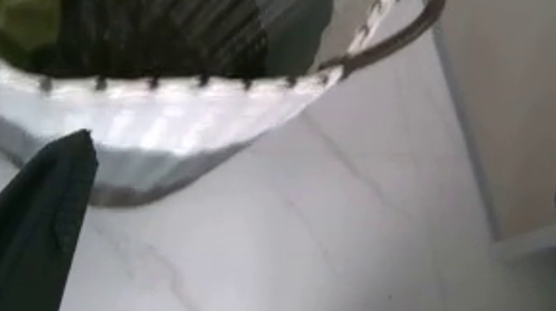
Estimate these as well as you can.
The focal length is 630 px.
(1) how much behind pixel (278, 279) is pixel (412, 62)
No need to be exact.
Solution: About 31 cm
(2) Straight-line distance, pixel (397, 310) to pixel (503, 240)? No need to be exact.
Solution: About 29 cm
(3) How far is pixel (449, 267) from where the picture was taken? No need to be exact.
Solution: About 113 cm
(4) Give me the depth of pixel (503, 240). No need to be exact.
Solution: About 119 cm
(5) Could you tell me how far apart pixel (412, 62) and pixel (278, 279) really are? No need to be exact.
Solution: About 56 cm
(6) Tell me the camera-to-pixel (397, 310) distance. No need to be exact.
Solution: About 104 cm
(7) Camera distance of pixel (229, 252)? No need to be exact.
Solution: About 91 cm
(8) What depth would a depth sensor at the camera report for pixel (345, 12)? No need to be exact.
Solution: About 69 cm
